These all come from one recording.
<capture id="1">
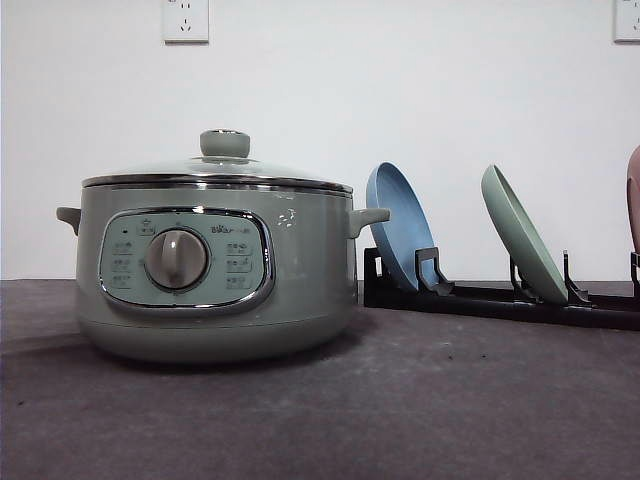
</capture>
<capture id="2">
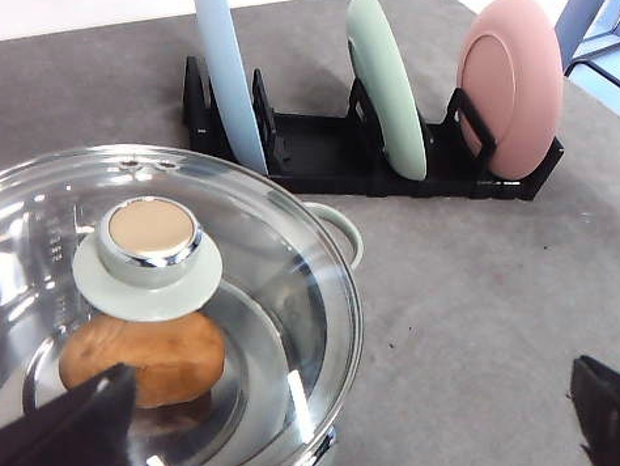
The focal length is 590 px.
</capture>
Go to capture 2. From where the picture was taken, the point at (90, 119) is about 637mm away.
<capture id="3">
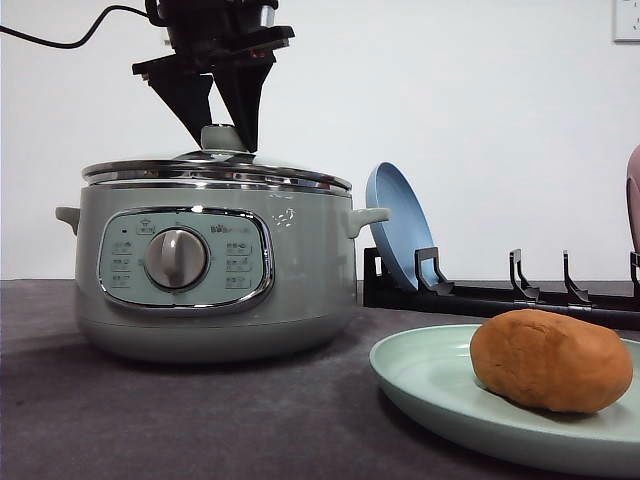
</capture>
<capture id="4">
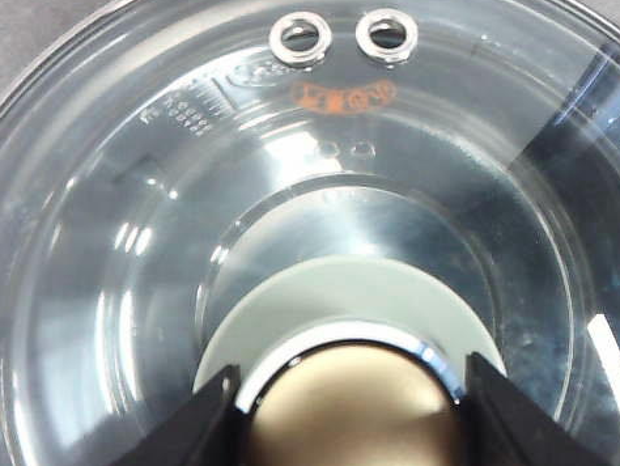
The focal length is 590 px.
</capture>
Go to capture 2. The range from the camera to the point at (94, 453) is 97mm.
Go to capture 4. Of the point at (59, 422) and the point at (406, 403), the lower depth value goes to the point at (406, 403).
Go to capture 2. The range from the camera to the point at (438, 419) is 478mm.
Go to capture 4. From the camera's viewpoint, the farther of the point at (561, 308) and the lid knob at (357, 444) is the point at (561, 308).
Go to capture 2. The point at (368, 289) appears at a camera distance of 557mm.
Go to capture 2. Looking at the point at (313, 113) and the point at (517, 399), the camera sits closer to the point at (517, 399).
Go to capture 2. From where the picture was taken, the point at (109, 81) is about 686mm away.
